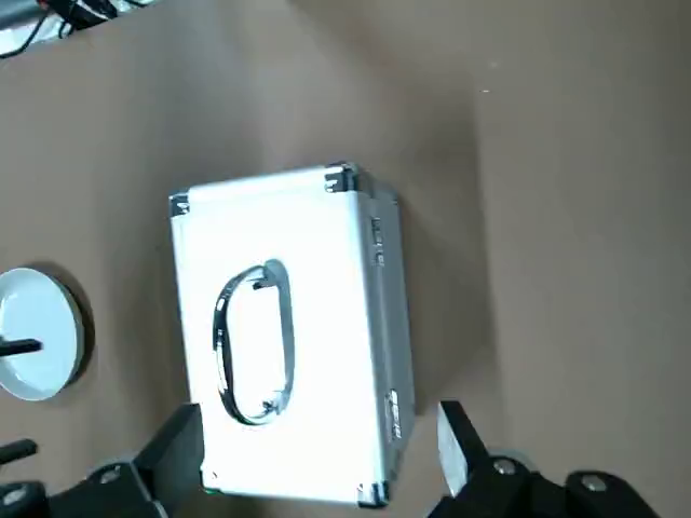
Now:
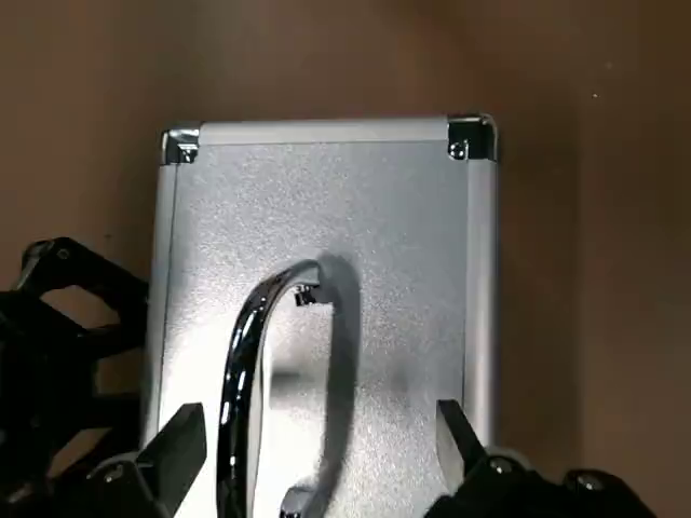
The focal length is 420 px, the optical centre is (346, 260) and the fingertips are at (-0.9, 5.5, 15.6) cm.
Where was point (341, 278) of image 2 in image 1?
[278, 272]
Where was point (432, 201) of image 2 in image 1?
[321, 220]
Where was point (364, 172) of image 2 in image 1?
[281, 207]
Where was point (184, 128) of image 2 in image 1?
[179, 192]
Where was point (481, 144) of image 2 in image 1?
[343, 182]
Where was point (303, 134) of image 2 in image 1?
[245, 188]
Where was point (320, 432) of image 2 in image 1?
[280, 357]
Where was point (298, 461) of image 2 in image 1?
[271, 375]
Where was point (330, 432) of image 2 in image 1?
[286, 357]
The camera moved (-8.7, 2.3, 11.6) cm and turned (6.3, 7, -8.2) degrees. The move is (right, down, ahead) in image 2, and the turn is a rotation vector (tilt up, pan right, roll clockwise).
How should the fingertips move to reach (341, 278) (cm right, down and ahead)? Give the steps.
Same point in image 1: (278, 272)
Lens distortion: small
Corrected for the turn = (278, 272) rotated by (-6.3, -7, 8.2) degrees = (219, 305)
Parallax in x = 219 - 341 = -122 px
Pixels from centre = 219 - 346 = -127 px
Depth = (focal length × move right - pixels from centre × move ahead) / parallax = (420 × (-8.7) - (-127) × 11.6) / (-122) = (-3654 - (-1473.2)) / (-122) = -2180.8 / (-122) = 17.9 cm
Right of the camera = (x - centre x) × depth / focal length = (341 - 346) × 17.9 / 420 = -0.2 cm
Down from the camera = (y - centre y) × depth / focal length = (278 - 260) × 17.9 / 420 = 0.8 cm
Offset = (right, down, depth) - fingertips = (-0.2, 0.8, 17.9) - (-0.9, 5.5, 15.6) = (0.7, -4.7, 2.3) cm
Is that point where the fingertips would close? no
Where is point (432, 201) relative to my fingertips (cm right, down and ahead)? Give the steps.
Same point in image 1: (321, 220)
Lens distortion: small
Corrected for the turn = (321, 220) rotated by (-6.3, -7, 8.2) degrees = (272, 259)
Parallax in x = 272 - 432 = -160 px
Pixels from centre = 272 - 346 = -74 px
Depth = (focal length × move right - pixels from centre × move ahead) / parallax = (420 × (-8.7) - (-74) × 11.6) / (-160) = (-3654 - (-858.4)) / (-160) = -2795.6 / (-160) = 17.5 cm
Right of the camera = (x - centre x) × depth / focal length = (432 - 346) × 17.5 / 420 = 3.6 cm
Down from the camera = (y - centre y) × depth / focal length = (201 - 260) × 17.5 / 420 = -2.5 cm
Offset = (right, down, depth) - fingertips = (3.6, -2.5, 17.5) - (-0.9, 5.5, 15.6) = (4.5, -8.0, 1.9) cm
Is that point where the fingertips would close? no
